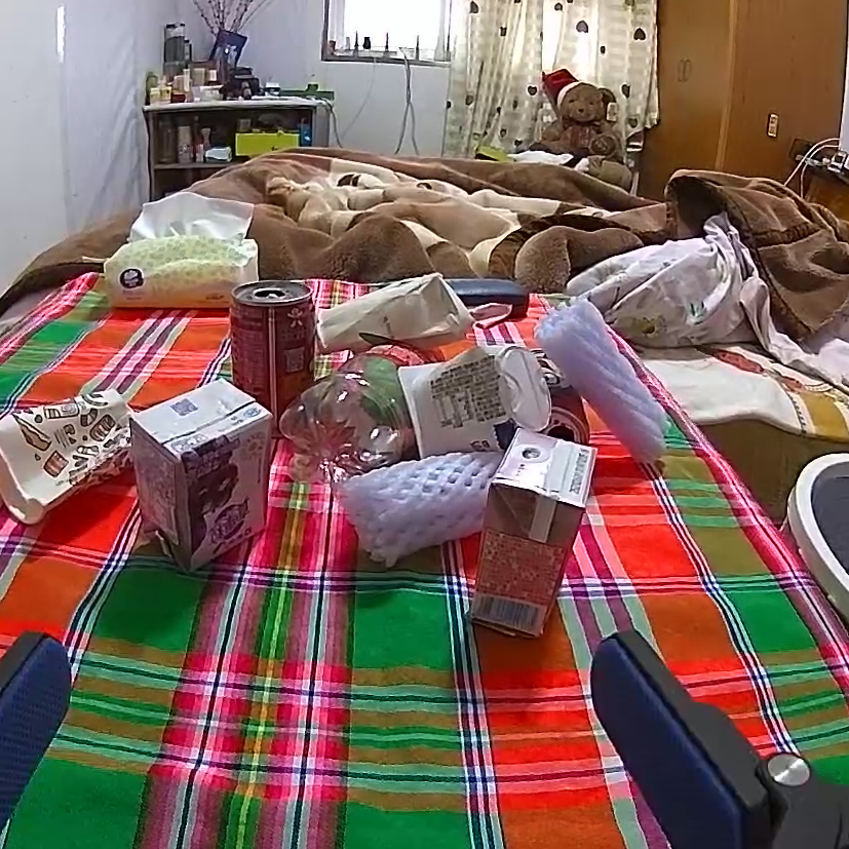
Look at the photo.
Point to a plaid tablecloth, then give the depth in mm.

(299, 719), 214 millimeters

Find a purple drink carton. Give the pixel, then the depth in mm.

(202, 490), 258 millimeters

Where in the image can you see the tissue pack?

(182, 267)

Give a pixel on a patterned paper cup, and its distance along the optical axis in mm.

(53, 448), 319 millimeters

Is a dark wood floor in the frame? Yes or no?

no

